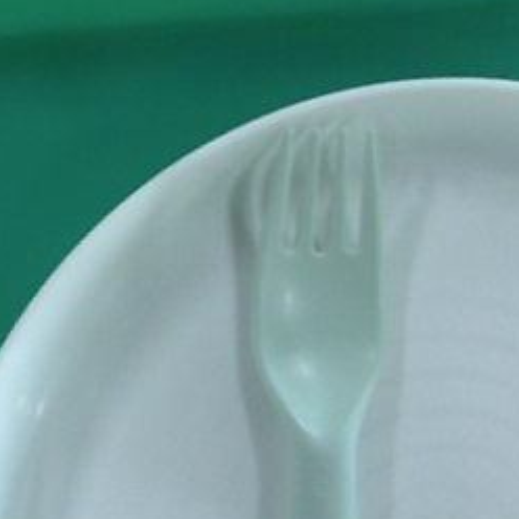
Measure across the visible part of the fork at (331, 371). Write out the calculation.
True size ≈ 2.3 cm
Edges: (258, 371), (377, 371)
Size in pixels = 377 − 258 = 119 px
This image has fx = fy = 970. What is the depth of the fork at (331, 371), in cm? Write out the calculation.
Distance from the camera = focal length × true size ÷ size in pixels = 970 × 2.3 ÷ 119 = 18.7 cm
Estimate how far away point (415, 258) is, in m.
0.188
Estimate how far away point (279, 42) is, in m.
0.199
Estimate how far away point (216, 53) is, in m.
0.198
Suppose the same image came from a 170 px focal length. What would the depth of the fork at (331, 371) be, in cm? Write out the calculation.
Distance from the camera = focal length × true size ÷ size in pixels = 170 × 2.3 ÷ 119 = 3.3 cm
